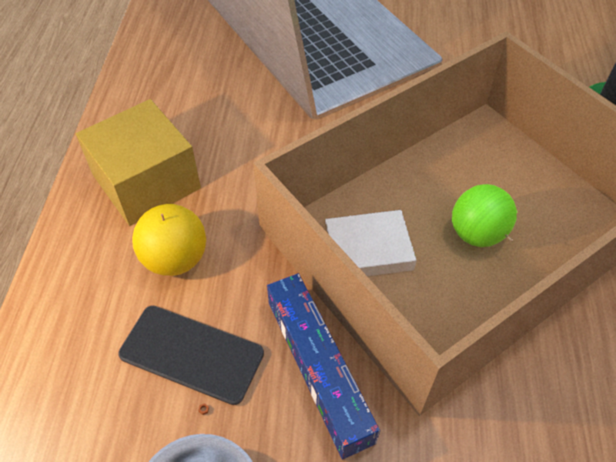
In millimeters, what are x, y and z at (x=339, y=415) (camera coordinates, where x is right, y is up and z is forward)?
(31, -178, 607)

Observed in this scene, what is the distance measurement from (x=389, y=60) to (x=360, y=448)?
1.944ft

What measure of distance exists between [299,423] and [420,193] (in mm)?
340

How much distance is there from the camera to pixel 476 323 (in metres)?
0.709

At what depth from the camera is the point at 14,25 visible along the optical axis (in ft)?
6.770

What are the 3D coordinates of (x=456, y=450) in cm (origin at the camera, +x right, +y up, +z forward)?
(14.9, -21.9, 63.0)

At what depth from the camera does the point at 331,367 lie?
63.5 cm

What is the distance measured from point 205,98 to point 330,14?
0.268 m

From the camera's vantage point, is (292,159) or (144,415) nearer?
(144,415)

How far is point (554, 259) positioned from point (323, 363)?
1.063 ft

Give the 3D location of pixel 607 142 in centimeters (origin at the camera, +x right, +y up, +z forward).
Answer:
(36.9, 10.9, 77.4)

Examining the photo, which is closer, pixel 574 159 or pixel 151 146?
pixel 151 146

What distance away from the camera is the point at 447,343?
695 mm

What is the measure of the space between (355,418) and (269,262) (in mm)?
230

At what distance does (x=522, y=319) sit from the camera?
2.071ft

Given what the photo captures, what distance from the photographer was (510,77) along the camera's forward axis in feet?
2.805

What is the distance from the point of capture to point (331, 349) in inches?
25.47

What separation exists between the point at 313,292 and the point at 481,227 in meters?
0.207

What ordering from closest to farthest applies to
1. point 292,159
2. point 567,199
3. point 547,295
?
point 547,295
point 292,159
point 567,199

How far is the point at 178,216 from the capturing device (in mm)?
707

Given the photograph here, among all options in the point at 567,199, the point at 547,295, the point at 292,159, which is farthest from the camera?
the point at 567,199

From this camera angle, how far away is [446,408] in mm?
655
